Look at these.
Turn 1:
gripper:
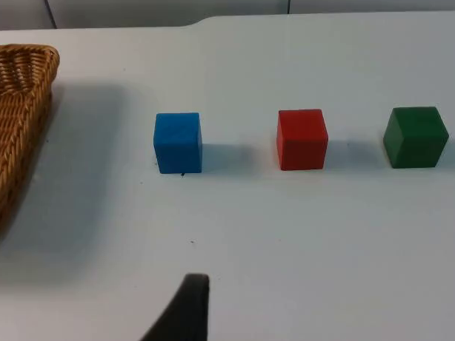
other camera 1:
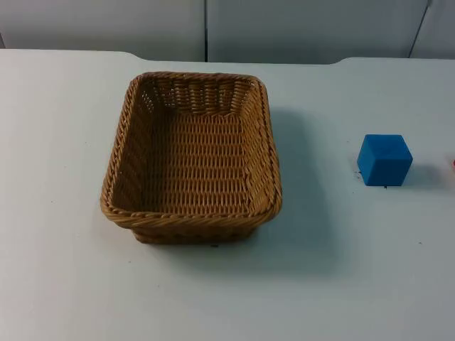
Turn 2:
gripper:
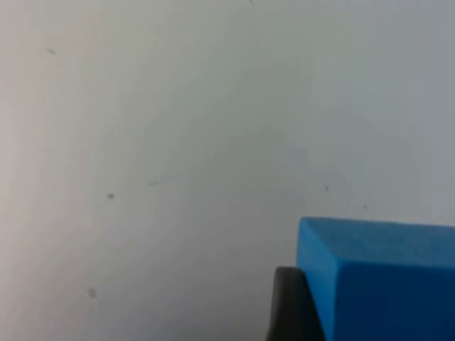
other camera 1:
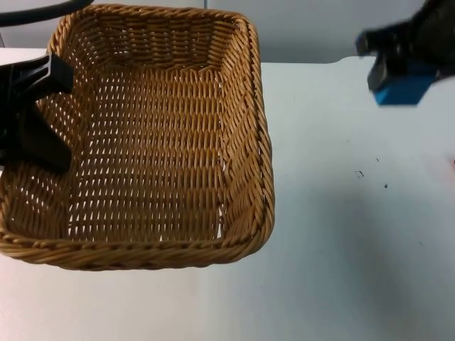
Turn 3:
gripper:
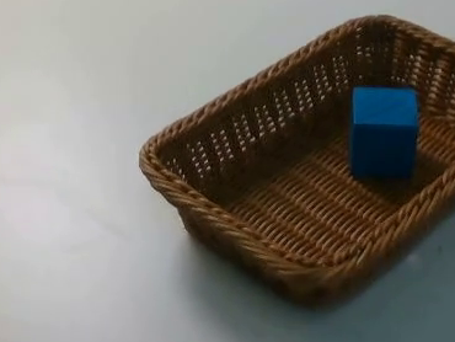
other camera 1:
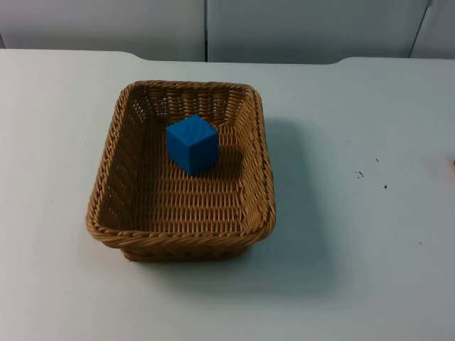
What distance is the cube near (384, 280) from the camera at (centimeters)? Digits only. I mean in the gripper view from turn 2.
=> 8.1
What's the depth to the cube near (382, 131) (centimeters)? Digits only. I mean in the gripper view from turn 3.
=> 58.9
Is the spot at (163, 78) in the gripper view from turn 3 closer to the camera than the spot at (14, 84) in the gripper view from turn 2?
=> No.
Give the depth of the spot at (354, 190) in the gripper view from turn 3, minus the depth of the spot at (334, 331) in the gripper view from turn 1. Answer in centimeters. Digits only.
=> 21.6
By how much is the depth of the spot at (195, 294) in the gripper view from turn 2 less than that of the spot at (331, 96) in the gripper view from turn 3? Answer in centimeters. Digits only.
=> 39.9
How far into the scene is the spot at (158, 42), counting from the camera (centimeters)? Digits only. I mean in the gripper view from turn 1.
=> 71.7
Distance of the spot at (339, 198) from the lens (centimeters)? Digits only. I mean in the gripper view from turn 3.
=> 60.3
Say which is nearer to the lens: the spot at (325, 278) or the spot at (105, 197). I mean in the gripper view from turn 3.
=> spot at (325, 278)
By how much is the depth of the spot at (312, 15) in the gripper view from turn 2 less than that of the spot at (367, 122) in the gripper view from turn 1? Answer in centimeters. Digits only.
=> 27.9
